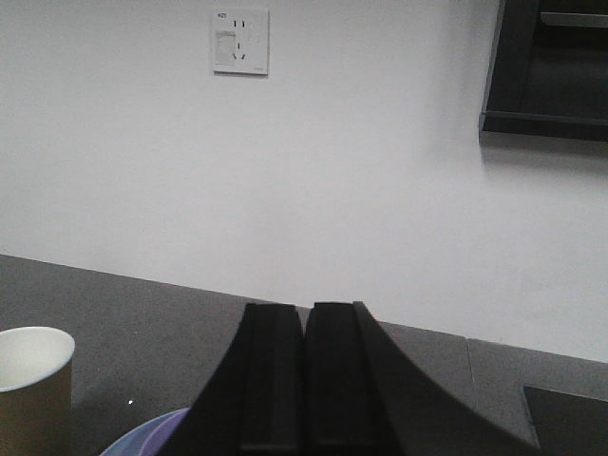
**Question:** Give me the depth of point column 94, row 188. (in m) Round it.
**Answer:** 0.80 m

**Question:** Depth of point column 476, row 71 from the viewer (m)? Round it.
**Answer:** 0.61 m

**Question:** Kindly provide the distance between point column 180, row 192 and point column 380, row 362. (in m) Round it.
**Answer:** 0.71 m

